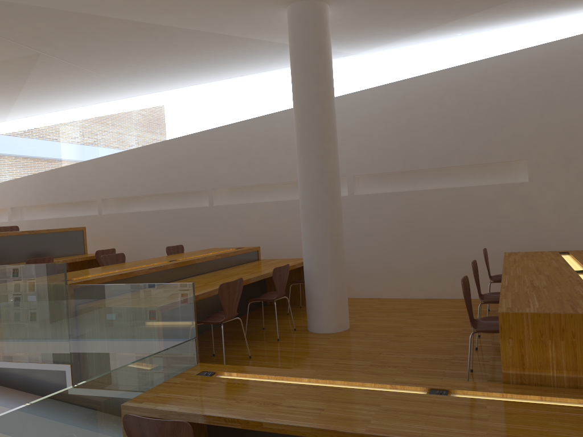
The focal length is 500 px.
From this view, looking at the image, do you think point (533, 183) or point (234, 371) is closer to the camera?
point (234, 371)

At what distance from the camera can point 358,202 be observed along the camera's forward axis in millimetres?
6726

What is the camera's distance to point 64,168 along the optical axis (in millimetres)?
8800

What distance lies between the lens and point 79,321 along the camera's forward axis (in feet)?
12.3

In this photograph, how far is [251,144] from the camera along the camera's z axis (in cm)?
733

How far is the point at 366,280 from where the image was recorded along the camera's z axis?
6723 mm

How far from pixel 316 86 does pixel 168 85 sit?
353 cm

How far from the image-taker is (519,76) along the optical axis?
590cm

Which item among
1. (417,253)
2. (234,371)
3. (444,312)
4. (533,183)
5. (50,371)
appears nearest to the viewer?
(234,371)

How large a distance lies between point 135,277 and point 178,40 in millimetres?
3059

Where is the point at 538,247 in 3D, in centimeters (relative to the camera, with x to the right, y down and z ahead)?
(288, 34, 589)

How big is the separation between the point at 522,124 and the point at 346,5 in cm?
252

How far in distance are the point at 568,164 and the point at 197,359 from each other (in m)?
4.71

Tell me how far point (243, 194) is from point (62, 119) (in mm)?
3808

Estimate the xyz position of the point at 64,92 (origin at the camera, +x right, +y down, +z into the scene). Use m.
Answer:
(-3.51, -1.95, 7.79)

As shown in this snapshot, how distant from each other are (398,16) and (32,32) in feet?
13.4

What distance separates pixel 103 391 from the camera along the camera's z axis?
2725 mm

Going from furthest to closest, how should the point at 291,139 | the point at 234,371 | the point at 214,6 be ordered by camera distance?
1. the point at 291,139
2. the point at 214,6
3. the point at 234,371

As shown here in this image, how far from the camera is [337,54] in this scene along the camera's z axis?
665cm

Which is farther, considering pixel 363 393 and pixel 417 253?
pixel 417 253

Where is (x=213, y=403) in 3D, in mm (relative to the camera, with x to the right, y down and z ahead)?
(-408, 974, 2653)

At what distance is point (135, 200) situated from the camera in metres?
8.48

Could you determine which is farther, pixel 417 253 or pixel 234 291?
pixel 417 253
